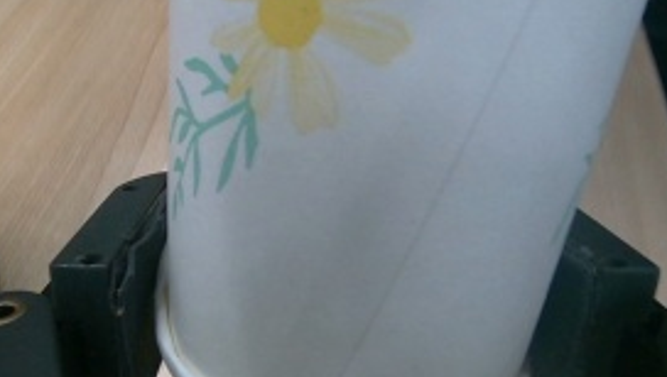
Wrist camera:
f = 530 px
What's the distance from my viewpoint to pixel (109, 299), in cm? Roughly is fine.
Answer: 6
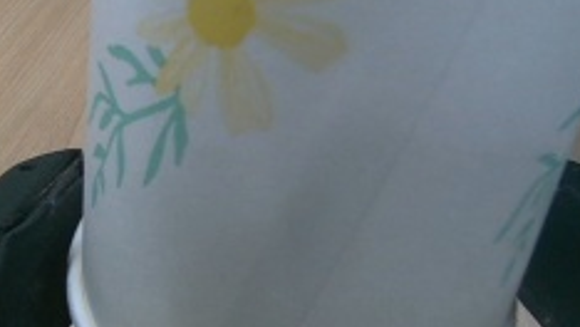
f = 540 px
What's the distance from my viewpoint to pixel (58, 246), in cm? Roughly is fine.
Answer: 8
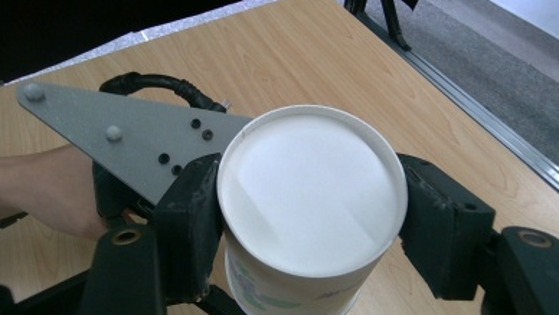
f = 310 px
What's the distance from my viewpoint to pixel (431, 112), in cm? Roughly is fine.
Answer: 41
